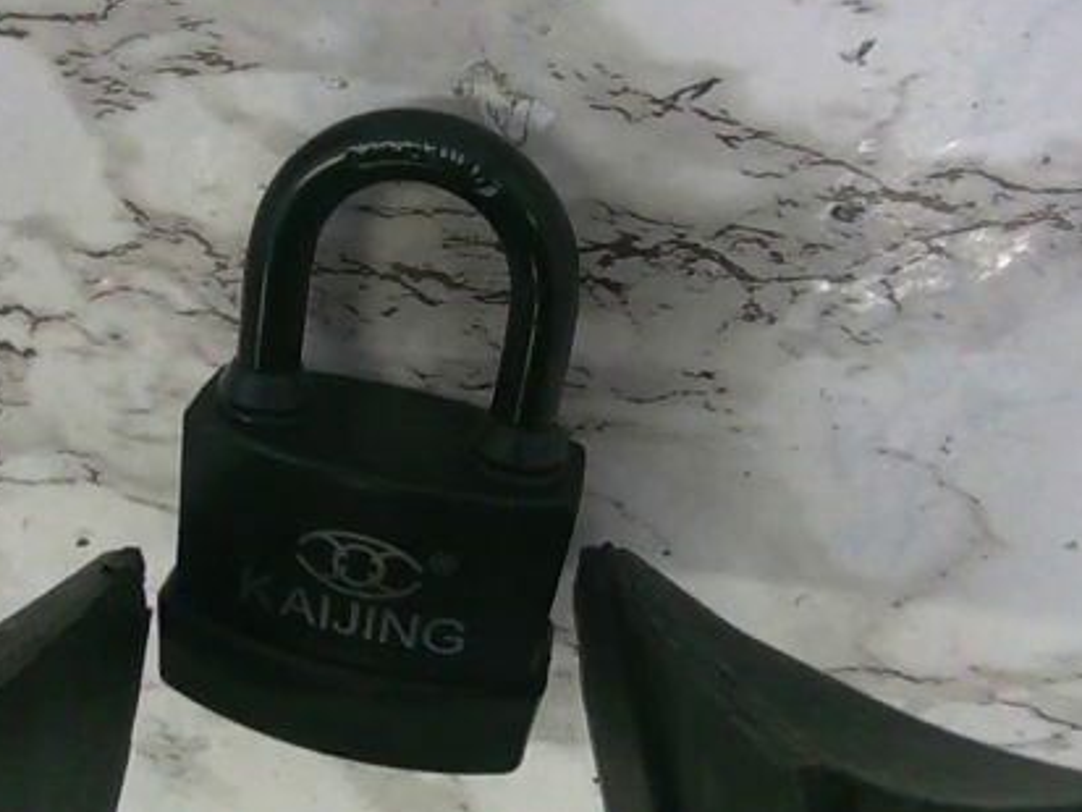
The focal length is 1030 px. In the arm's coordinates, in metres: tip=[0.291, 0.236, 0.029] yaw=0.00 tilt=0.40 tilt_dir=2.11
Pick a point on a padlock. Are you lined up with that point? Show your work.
Padlock: at (375, 533)
Spot straight below the gripper: (368, 571)
Offset right in the image ≈ 0.004 m
Offset up in the image ≈ 0.016 m
Image right, in the arm's axes = (cos(yaw), sin(yaw)) = (cos(0.00), sin(0.00)) = (1.000, 0.000)
Image up, in the arm's axes = (-sin(yaw), cos(yaw)) = (0.000, 1.000)
Move = offset right × image right + offset up × image up = 0.004 × (1.000, 0.000) + 0.016 × (0.000, 1.000) = (0.004, 0.016) m
New position = tip + move = (0.291, 0.236) + (0.004, 0.016) = (0.295, 0.252) m
Distance to move = √(0.004² + 0.016²) = 0.016 m
Lined up (within 0.02 m)? 0.016 < 0.02, so yes
